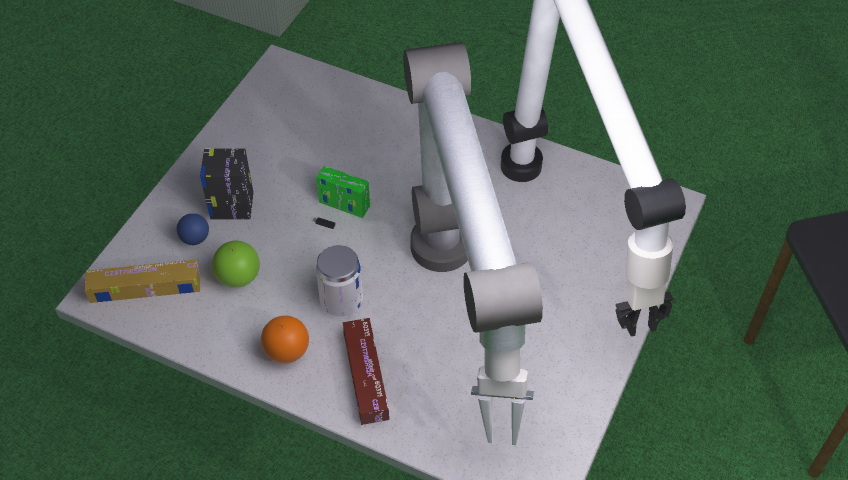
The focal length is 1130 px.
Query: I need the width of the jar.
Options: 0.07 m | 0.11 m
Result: 0.07 m
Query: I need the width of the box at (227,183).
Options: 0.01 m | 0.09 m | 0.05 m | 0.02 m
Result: 0.09 m
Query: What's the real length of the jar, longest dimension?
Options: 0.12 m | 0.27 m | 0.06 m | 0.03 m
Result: 0.12 m
